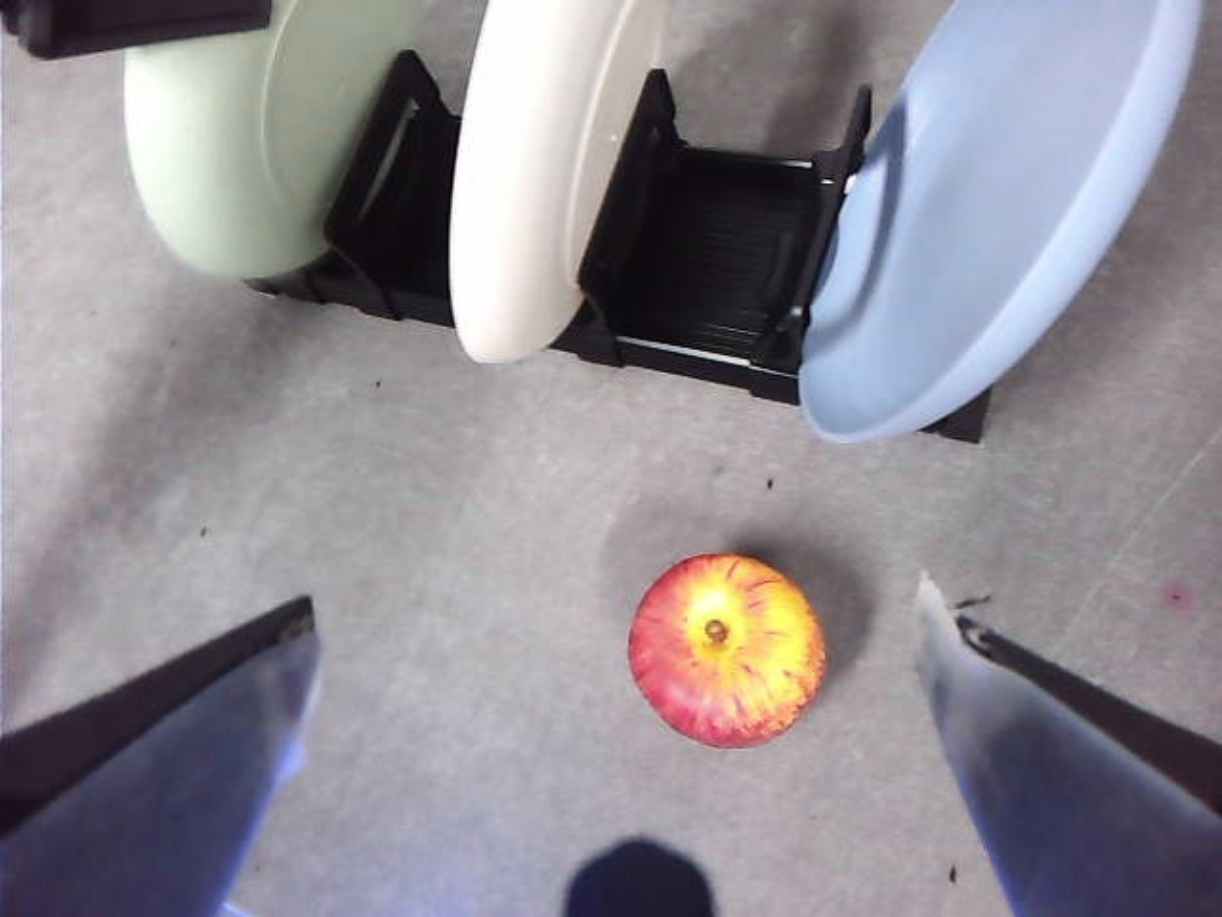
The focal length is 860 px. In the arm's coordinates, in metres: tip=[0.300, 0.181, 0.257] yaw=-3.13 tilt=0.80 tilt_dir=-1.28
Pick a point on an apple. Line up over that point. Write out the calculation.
Apple: at (726, 648)
Spot straight below the gripper: (781, 737)
Error right in the picture ≈ -0.012 m
Error up in the picture ≈ 0.026 m
Picture right, in the arm's axes = (cos(yaw), sin(yaw)) = (cos(-3.13), sin(-3.13)) = (-1.000, -0.012)
Picture up, in the arm's axes = (-sin(yaw), cos(yaw)) = (0.012, -1.000)
Move = error right * picture right + error up * picture up = -0.012 * (-1.000, -0.012) + 0.026 * (0.012, -1.000) = (0.012, -0.026) m
Goal = tip + move = (0.300, 0.181) + (0.012, -0.026) = (0.312, 0.155) m
Distance to move = sqrt(0.012^2 + (-0.026)^2) = 0.029 m
Lined up before the move (within 0.02 m)? 0.029 >= 0.02, so no
